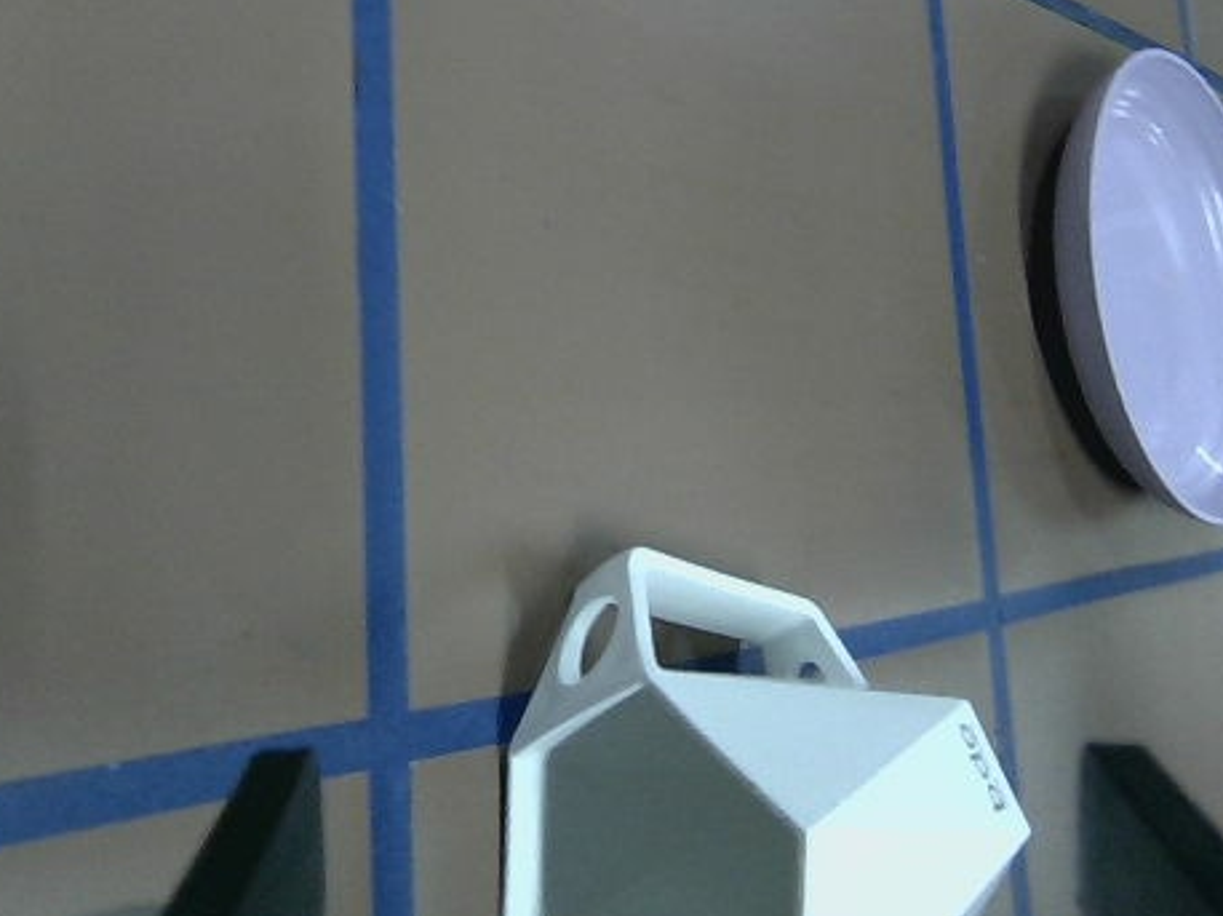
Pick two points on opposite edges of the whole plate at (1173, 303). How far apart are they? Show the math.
Actual size ≈ 19.0 cm
Edges: (1135, 55), (1206, 520)
Size in pixels = sqrt((1206 - 1135)^2 + (520 - 55)^2) = 470 px
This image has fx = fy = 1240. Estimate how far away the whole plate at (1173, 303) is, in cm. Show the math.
Depth = focal length * actual size / size in pixels = 1240 * 19.0 / 470 = 50.1 cm
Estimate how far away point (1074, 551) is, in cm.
45.9
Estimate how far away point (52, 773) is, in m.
0.203
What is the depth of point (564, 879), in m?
0.258
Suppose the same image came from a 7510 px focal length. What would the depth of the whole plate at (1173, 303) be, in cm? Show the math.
Depth = focal length * actual size / size in pixels = 7510 * 19.0 / 470 = 303.6 cm
